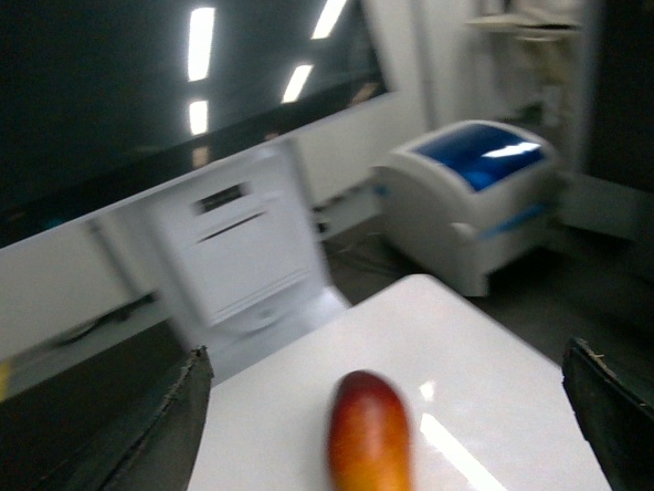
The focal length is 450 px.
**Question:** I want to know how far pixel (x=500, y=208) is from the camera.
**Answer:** 52.4 centimetres

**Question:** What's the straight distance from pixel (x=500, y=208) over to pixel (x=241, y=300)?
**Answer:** 31.9 centimetres

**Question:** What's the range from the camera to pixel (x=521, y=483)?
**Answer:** 30.0 centimetres

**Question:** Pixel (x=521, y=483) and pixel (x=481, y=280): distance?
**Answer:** 29.3 centimetres

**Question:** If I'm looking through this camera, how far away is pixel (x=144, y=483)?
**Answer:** 7.2 centimetres

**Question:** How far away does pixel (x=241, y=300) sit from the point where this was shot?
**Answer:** 47.1 centimetres

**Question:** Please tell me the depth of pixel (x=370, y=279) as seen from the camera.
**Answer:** 64.7 centimetres

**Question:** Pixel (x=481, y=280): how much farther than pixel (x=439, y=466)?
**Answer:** 23.3 centimetres

